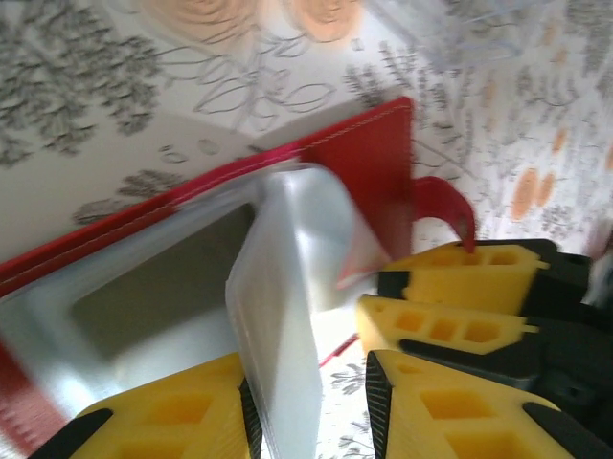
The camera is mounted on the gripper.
### Judging from the image, how far is point x=568, y=318 from point x=65, y=375? (in mm)
158mm

### From where this photo was taken, how far away is point x=397, y=75? (in mm)
148mm

### Nearer to camera: point x=65, y=375, or point x=568, y=318?
point x=65, y=375

### Judging by depth only, is point x=45, y=196 nearer to the viewer than point x=342, y=144?
yep

### depth of point x=66, y=396
(in mm)
99mm

### Is it more than 200mm from the camera to point x=166, y=108?
nope

### Between point x=66, y=396 and point x=166, y=108, what's the distance? (in mm)
81mm

